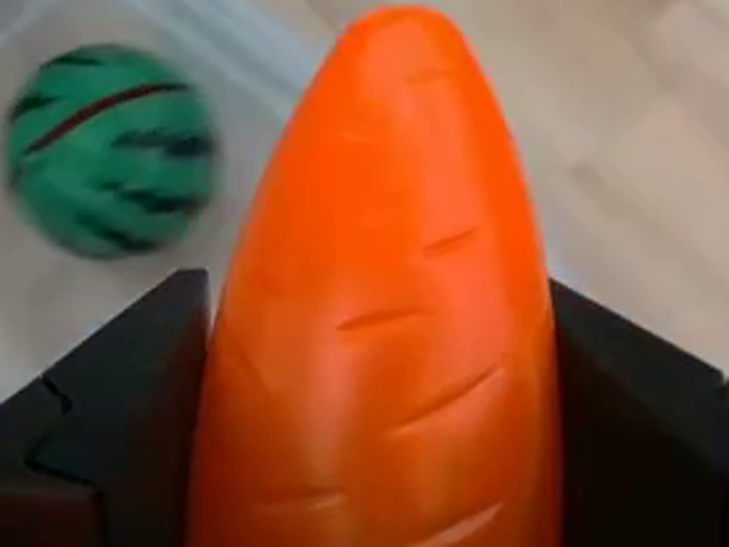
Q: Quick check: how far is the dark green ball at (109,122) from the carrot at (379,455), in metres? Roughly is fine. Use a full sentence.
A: The Euclidean distance from the dark green ball at (109,122) to the carrot at (379,455) measures 0.16 metres.
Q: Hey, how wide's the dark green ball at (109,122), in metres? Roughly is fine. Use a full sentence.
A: The physical width of the dark green ball at (109,122) comes out to 0.05 metres.
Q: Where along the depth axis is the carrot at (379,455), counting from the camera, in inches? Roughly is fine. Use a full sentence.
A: The estimated depth of the carrot at (379,455) from the camera is 3 inches.
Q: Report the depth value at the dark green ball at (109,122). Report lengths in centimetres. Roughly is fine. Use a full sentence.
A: The dark green ball at (109,122) is at a depth of 22 centimetres.
